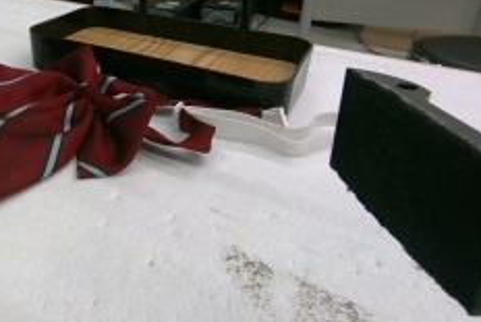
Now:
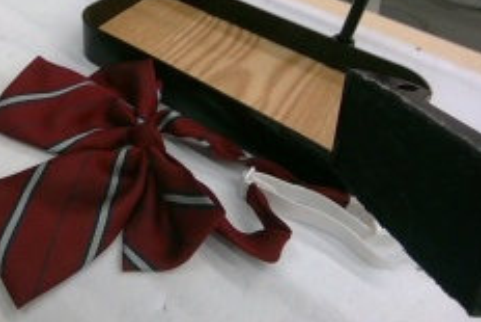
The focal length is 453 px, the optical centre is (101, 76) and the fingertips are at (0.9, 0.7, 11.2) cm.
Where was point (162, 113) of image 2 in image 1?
[103, 78]
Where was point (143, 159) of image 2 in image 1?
[89, 106]
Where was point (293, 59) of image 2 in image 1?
[209, 51]
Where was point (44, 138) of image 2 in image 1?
[1, 108]
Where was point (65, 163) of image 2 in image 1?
[20, 120]
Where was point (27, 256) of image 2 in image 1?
out of view
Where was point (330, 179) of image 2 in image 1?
[250, 103]
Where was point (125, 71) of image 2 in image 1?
[68, 58]
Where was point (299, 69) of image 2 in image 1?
[216, 55]
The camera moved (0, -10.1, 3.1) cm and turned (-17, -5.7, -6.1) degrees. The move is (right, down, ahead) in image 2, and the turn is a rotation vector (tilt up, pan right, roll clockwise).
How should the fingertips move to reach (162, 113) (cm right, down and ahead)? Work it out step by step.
Match in image 1: (103, 78)
Lens distortion: small
Without the rotation = (103, 78) rotated by (17, 5.7, 6.1) degrees = (157, -58)
Disparity in y = -58 − 113 = -171 px
Pixels from centre = -58 − 76 = -134 px
Depth = (focal length × move down − pixels from centre × move ahead) ÷ disparity = (453 × (-10.1) − (-134) × 3.1) ÷ (-171) = (-4575.3 − (-415.4)) ÷ (-171) = -4159.9 ÷ (-171) = 24.3 cm
Right of the camera = (x − centre x) × depth ÷ focal length = (162 − 101) × 24.3 ÷ 453 = 3.3 cm
Down from the camera = (y − centre y) × depth ÷ focal length = (113 − 76) × 24.3 ÷ 453 = 2.0 cm
Offset = (right, down, depth) − fingertips = (3.3, 2.0, 24.3) − (0.9, 0.7, 11.2) = (2.4, 1.3, 13.1) cm
If I closed now, would that point be between the fingertips? no
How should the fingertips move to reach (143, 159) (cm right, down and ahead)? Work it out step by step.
Match in image 1: (89, 106)
Lens distortion: small
Without the rotation = (89, 106) rotated by (17, 5.7, 6.1) degrees = (139, -29)
Disparity in y = -29 − 159 = -188 px
Pixels from centre = -29 − 76 = -105 px
Depth = (focal length × move down − pixels from centre × move ahead) ÷ disparity = (453 × (-10.1) − (-105) × 3.1) ÷ (-188) = (-4575.3 − (-325.5)) ÷ (-188) = -4249.8 ÷ (-188) = 22.6 cm
Right of the camera = (x − centre x) × depth ÷ focal length = (143 − 101) × 22.6 ÷ 453 = 2.1 cm
Down from the camera = (y − centre y) × depth ÷ focal length = (159 − 76) × 22.6 ÷ 453 = 4.1 cm
Offset = (right, down, depth) − fingertips = (2.1, 4.1, 22.6) − (0.9, 0.7, 11.2) = (1.2, 3.4, 11.4) cm
If I closed now, would that point be between the fingertips? no
